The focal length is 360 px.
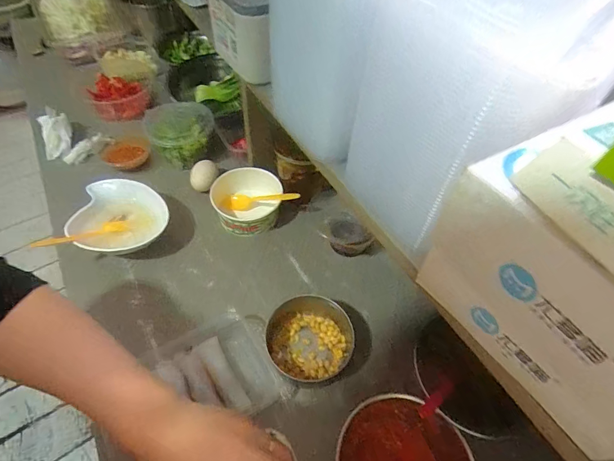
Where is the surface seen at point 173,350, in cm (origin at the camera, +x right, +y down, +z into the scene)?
(-15.0, 13.5, 40.6)

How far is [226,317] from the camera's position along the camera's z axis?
1.422 ft

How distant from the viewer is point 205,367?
0.409 m

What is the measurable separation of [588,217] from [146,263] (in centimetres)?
49.6

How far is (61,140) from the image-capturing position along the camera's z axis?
602mm

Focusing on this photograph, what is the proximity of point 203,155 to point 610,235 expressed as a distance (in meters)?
0.555

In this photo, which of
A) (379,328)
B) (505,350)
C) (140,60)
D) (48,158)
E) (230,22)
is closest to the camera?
(505,350)

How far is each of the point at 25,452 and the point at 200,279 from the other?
1.103m

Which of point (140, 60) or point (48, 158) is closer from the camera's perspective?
point (48, 158)

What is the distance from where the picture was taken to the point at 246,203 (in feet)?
1.817

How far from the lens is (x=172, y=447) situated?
0.271m

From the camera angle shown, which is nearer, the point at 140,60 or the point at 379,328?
the point at 379,328

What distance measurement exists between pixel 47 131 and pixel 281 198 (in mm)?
441

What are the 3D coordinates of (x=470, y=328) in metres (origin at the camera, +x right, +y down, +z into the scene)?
(0.108, 0.065, 0.239)

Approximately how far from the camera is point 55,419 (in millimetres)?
1148

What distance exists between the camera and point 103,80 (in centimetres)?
68.1

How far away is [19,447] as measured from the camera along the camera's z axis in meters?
1.092

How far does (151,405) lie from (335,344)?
0.721 ft

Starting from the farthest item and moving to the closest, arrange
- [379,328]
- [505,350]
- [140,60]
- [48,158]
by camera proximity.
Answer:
[140,60], [48,158], [379,328], [505,350]

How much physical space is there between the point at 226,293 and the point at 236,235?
0.291 feet

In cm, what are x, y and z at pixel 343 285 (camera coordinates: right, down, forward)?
(5.1, 7.7, 50.4)

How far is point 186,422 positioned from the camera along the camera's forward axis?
0.284m

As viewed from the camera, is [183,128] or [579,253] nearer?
[579,253]
